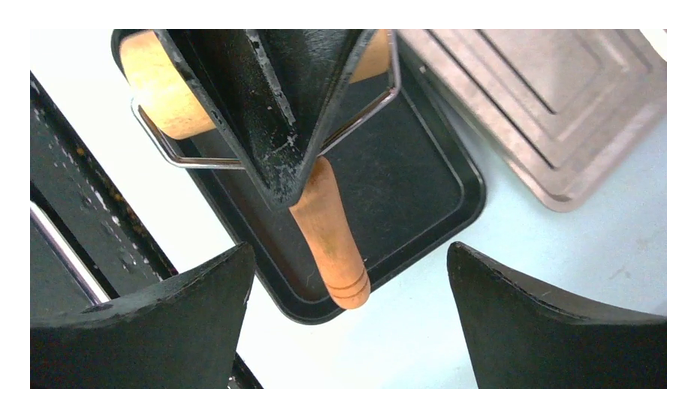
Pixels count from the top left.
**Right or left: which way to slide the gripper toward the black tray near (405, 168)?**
right

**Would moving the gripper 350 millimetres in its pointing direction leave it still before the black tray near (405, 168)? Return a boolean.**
false

